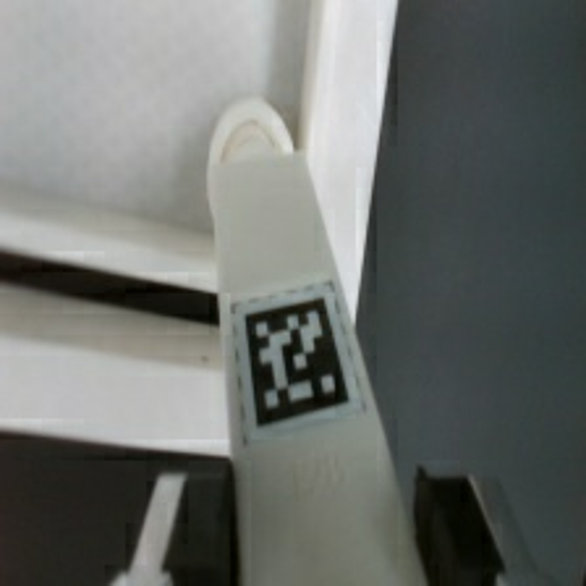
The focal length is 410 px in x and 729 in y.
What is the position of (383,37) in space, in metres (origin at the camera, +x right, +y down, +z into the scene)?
(0.032, -0.052, 0.152)

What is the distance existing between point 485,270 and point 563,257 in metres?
0.044

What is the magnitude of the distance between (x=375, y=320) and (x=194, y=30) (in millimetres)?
110

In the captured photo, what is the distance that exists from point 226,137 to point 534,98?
0.510ft

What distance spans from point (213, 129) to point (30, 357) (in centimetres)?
8.4

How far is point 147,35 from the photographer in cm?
16.3

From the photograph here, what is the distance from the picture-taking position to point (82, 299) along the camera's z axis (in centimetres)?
17.3

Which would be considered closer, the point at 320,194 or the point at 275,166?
the point at 275,166

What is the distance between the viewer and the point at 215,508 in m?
0.071

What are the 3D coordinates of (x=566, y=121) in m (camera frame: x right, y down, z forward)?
(0.131, -0.046, 0.201)

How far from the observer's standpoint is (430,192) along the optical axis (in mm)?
195

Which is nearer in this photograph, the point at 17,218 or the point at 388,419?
the point at 17,218

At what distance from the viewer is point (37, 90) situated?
0.160 meters

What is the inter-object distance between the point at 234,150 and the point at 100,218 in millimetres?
79

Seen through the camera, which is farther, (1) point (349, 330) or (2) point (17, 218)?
(2) point (17, 218)

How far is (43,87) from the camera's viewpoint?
160 millimetres

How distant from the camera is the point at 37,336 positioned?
0.153 m

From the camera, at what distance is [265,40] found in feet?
0.558

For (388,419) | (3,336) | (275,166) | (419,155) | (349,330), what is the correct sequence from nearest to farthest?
(349,330), (275,166), (3,336), (419,155), (388,419)

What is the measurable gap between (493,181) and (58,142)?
0.192 metres

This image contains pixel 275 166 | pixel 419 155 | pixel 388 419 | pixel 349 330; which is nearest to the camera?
pixel 349 330

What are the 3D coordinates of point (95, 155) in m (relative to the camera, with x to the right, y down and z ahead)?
(-0.081, -0.030, 0.167)

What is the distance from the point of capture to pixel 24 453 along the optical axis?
183mm
